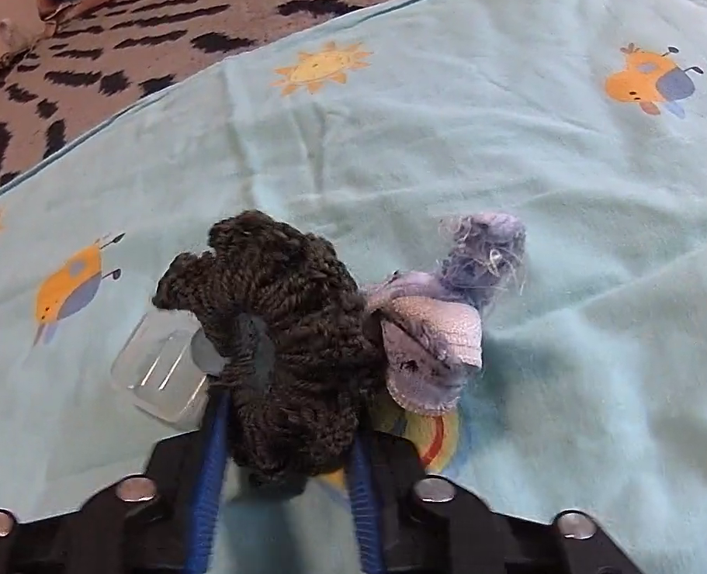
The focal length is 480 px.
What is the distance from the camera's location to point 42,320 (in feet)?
0.633

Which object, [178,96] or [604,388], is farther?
[178,96]

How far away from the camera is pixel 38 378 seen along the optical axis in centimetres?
16.9

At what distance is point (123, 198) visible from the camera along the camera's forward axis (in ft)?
0.775

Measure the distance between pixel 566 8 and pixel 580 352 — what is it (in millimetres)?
229

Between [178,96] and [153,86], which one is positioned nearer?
[178,96]

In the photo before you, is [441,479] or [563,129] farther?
[563,129]

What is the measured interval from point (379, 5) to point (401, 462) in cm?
31.5

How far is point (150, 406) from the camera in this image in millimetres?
143

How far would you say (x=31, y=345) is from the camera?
185mm

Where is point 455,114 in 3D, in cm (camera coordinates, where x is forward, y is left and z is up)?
(18.8, -4.4, 7.1)

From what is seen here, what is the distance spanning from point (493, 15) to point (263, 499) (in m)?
0.277

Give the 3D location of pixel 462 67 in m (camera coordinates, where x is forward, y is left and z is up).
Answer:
(0.215, -0.057, 0.107)

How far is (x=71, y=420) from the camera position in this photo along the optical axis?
149mm

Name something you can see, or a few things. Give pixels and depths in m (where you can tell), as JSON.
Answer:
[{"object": "clear plastic box", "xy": [161, 375]}, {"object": "crumpled lilac cloth", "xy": [445, 340], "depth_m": 0.087}, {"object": "scrunchie", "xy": [281, 333], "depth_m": 0.100}]

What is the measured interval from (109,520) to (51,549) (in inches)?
0.45

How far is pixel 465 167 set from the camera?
165mm

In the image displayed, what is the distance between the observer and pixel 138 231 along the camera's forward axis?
8.24 inches
